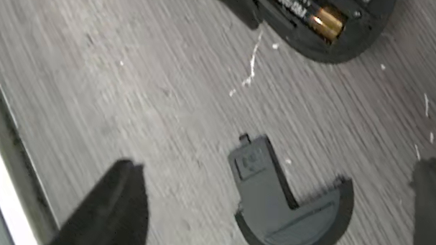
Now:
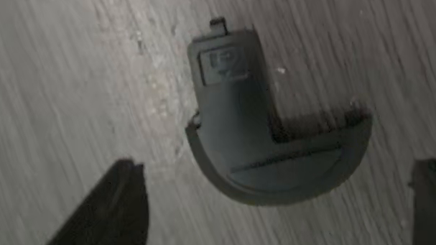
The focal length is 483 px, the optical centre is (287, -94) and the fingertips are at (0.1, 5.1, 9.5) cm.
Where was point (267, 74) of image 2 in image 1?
[279, 165]
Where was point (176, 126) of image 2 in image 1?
[228, 215]
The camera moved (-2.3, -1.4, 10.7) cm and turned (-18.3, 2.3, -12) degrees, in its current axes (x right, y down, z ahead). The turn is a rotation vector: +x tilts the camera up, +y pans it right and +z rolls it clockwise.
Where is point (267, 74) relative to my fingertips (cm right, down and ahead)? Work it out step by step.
Same point in image 1: (279, 165)
Lens distortion: small, but non-square pixels can throw off triangulation
Estimated depth ≈ 14.7 cm
Right of the camera ≈ -0.6 cm
Down from the camera ≈ 4.8 cm
Offset = (right, down, depth) − fingertips = (-0.6, 4.8, 14.7) − (0.1, 5.1, 9.5) = (-0.7, -0.3, 5.2) cm
Is that point where the fingertips would close? no
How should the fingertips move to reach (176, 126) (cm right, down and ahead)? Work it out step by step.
Same point in image 1: (228, 215)
Lens distortion: small, but non-square pixels can throw off triangulation
Estimated depth ≈ 14.7 cm
Right of the camera ≈ -3.4 cm
Down from the camera ≈ 6.2 cm
Offset = (right, down, depth) − fingertips = (-3.4, 6.2, 14.7) − (0.1, 5.1, 9.5) = (-3.5, 1.1, 5.2) cm
Is that point where the fingertips would close? no
